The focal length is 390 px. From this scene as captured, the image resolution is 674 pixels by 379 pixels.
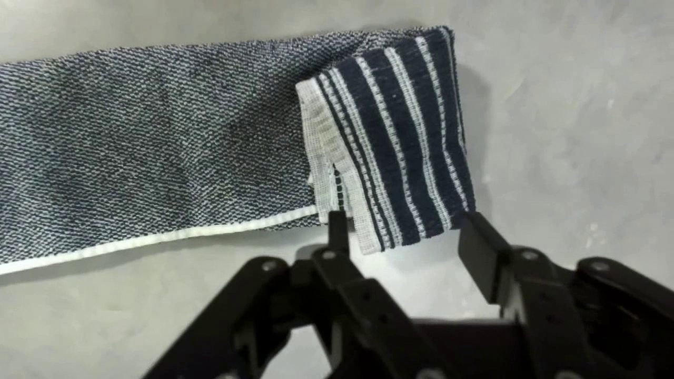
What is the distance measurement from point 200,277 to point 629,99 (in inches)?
15.43

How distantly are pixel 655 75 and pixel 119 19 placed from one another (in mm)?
436

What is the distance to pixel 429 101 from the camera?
261mm

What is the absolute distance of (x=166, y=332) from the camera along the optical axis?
12.68 inches

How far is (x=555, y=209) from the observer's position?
337 millimetres

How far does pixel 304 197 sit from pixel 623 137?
0.280 meters

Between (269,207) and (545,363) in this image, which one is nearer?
(545,363)

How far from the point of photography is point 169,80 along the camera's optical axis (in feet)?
0.911

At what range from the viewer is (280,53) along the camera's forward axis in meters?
0.278

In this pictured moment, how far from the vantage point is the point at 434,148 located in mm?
275

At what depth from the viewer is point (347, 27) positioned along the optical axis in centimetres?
30.3

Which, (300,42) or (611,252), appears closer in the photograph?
(300,42)

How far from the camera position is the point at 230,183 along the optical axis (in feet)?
0.942

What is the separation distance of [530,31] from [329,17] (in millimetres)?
165

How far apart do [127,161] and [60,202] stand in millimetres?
57

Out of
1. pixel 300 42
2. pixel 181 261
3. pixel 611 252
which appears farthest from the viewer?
pixel 611 252

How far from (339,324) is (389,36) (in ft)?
0.796

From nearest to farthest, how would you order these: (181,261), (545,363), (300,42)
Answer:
1. (545,363)
2. (300,42)
3. (181,261)

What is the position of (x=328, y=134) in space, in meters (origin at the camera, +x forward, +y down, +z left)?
(0.269, -0.040, 0.006)

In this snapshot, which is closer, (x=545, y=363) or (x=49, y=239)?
(x=545, y=363)

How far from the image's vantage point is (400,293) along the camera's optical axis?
335mm

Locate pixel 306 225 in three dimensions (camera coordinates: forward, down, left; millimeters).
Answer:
(300, 26, 24)

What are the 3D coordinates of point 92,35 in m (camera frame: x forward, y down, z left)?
(0.287, -0.116, 0.181)
